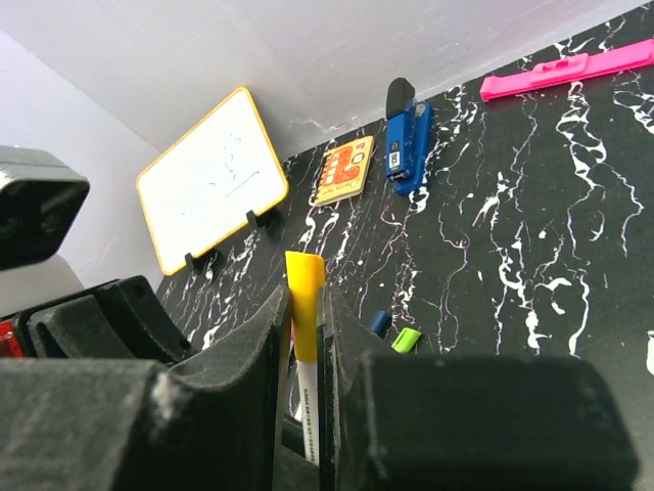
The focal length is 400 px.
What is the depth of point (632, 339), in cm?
25.0
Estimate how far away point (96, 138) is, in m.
0.764
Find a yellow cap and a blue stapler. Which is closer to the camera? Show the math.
Yellow cap: pixel (305, 268), depth ~ 14.7 cm
Blue stapler: pixel (410, 118), depth ~ 48.1 cm
Depths: 14.7 < 48.1
Closer: yellow cap
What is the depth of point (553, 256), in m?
0.312
